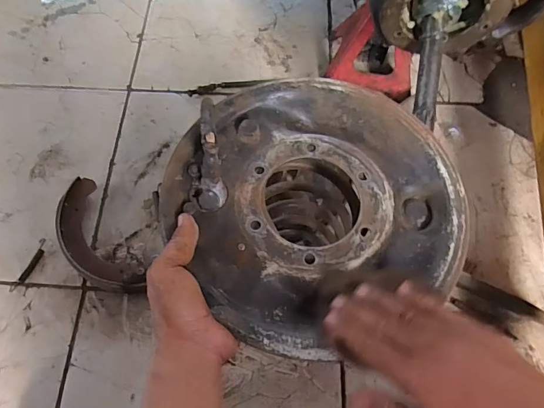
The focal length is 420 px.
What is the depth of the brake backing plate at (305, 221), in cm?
38.6
